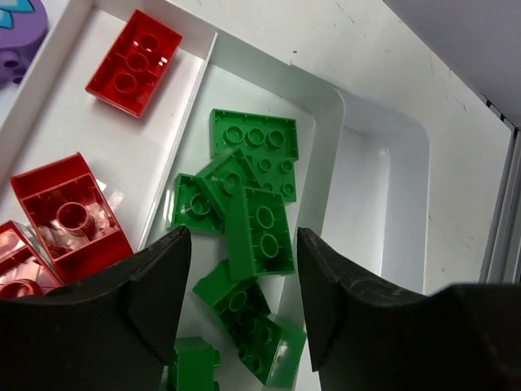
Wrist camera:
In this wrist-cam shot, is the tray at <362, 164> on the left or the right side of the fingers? Right for the tray at <362, 164>.
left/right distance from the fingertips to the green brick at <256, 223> Roughly 0.6 centimetres right for the green brick at <256, 223>.
